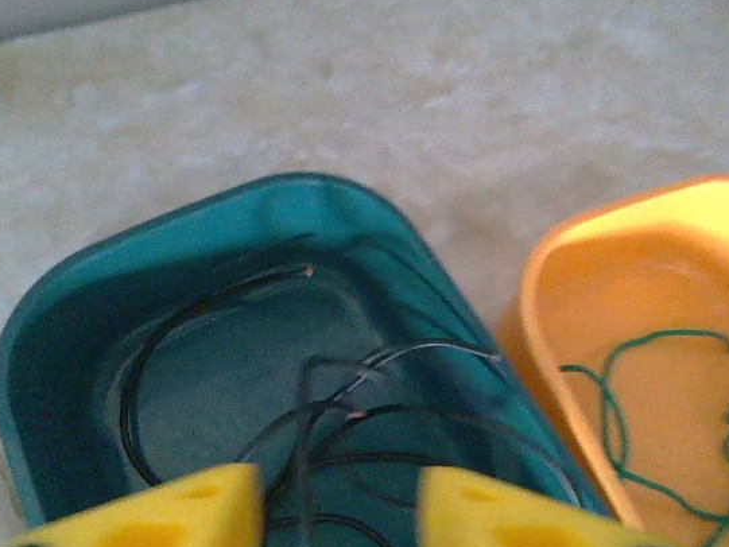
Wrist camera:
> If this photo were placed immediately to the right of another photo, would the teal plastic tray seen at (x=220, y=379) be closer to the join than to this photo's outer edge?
Yes
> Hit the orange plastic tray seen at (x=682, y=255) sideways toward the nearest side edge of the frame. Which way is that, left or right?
Right
